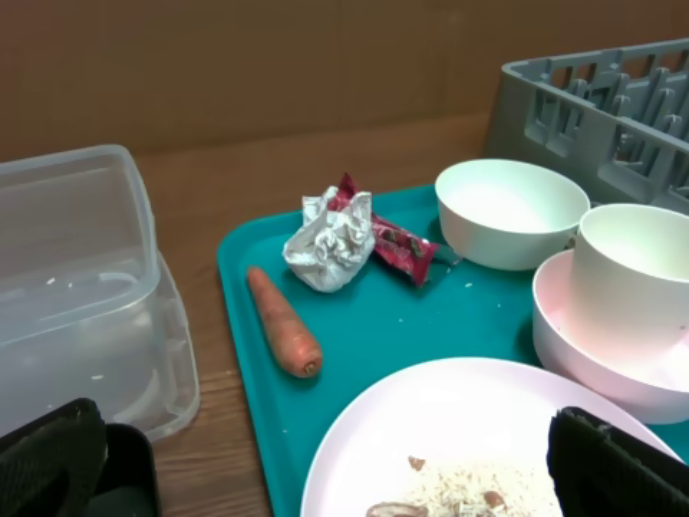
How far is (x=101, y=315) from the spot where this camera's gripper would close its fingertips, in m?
0.155

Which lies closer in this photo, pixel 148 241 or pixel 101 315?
pixel 101 315

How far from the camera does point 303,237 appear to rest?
348 mm

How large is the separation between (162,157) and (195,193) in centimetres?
11.2

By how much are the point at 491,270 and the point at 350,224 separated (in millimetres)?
123

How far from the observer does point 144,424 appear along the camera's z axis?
0.264 m

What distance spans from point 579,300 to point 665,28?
2.009ft

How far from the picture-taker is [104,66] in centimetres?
51.0

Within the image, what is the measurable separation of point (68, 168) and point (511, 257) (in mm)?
333

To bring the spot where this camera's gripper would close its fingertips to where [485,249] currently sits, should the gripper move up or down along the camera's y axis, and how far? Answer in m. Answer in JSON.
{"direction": "up", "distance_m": 0.041}

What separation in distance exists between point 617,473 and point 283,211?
0.409 meters

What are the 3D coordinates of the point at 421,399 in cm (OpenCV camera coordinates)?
(4.4, 8.2, 27.0)

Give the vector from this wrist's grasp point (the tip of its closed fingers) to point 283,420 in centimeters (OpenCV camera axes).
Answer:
(-3.2, 6.1, 17.7)

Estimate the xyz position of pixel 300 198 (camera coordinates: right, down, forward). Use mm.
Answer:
(-46, -62, 483)

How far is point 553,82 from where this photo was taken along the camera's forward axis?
0.544 metres

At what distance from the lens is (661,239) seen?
0.921 feet

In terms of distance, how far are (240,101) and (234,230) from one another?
0.791 feet

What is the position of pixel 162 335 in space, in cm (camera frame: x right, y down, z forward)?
(-9.5, 4.0, 23.9)

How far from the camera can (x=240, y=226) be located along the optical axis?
0.409 meters

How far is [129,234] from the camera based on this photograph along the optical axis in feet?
1.218

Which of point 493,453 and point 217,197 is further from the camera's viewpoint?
point 217,197

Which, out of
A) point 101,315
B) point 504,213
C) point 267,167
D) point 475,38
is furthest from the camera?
point 475,38

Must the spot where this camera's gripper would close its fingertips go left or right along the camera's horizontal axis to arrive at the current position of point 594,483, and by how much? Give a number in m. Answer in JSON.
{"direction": "right", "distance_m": 0.048}

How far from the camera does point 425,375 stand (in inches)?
10.88

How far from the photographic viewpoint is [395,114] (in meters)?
0.639

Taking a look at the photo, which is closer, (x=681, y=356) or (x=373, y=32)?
(x=681, y=356)

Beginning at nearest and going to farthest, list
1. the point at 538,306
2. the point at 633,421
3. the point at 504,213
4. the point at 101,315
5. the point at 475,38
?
1. the point at 101,315
2. the point at 633,421
3. the point at 538,306
4. the point at 504,213
5. the point at 475,38
